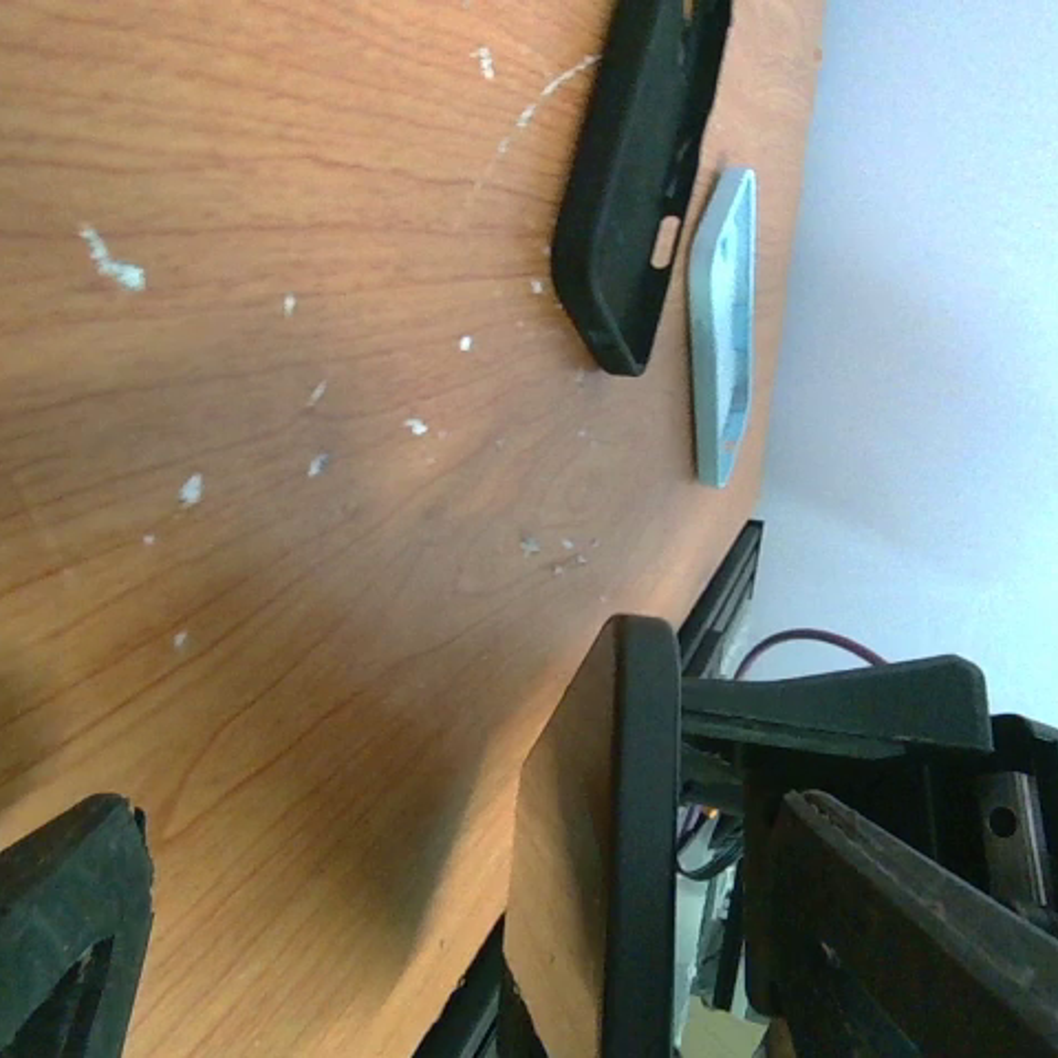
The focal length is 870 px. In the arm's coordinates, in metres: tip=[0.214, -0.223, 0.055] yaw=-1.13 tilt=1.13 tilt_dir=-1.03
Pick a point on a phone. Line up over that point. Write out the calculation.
Phone: pixel (596, 884)
Going straight down, the gripper lands at: (126, 741)
Offset right in the image ≈ 0.014 m
Offset up in the image ≈ -0.011 m
Image right, in the arm's axes = (cos(yaw), sin(yaw)) = (cos(-1.13), sin(-1.13)) = (0.427, -0.904)
Image up, in the arm's axes = (-sin(yaw), cos(yaw)) = (0.904, 0.427)
Move = offset right * image right + offset up * image up = 0.014 * (0.427, -0.904) + (-0.011) * (0.904, 0.427) = (-0.004, -0.017) m
Goal = tip + move = (0.214, -0.223) + (-0.004, -0.017) = (0.210, -0.240) m
Length of the move = sqrt((-0.004)^2 + (-0.017)^2) = 0.017 m
Lined up to begin with (within 0.02 m)? 0.017 < 0.02, so yes
